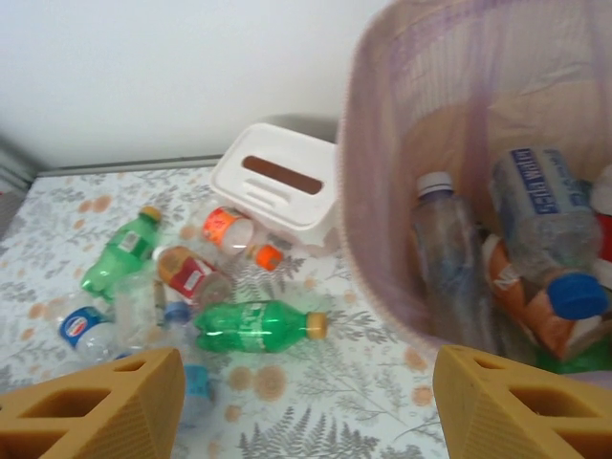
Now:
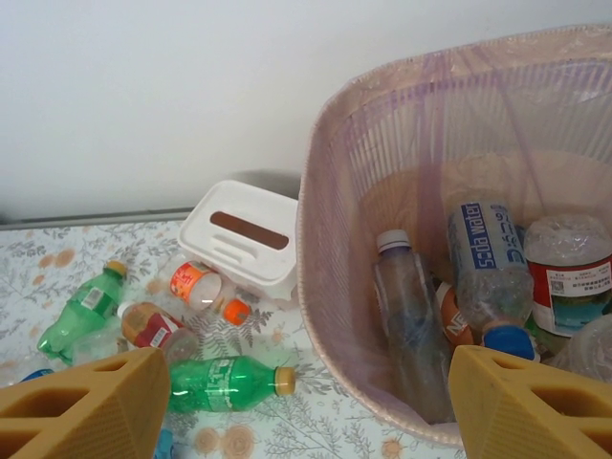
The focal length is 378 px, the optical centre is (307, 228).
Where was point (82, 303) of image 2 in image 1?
[120, 246]
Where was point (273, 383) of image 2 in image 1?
[305, 328]
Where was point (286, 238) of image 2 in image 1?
[320, 183]
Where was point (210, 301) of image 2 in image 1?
[243, 247]
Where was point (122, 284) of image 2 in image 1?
[157, 229]
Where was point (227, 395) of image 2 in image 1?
[259, 337]
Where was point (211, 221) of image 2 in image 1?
[243, 165]
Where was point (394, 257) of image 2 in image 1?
[435, 202]
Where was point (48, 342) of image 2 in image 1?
[90, 282]
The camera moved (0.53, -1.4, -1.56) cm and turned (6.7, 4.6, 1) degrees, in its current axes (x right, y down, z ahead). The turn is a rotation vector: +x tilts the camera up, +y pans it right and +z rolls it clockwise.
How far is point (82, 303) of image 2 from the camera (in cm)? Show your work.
Match in image 1: (120, 246)
Lens distortion: small
With the camera's turn undone = (120, 246) rotated by (-6.7, -4.6, -1) degrees = (78, 296)
Disparity in y = 296 - 303 = -7 px, too small to triangulate
Estimated depth ~ 53.7 cm
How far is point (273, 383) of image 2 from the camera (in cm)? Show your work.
Match in image 1: (305, 328)
Lens distortion: small
With the camera's turn undone = (305, 328) rotated by (-6.7, -4.6, -1) degrees = (276, 378)
Disparity in y = 378 - 383 = -5 px, too small to triangulate
Estimated depth ~ 42.8 cm
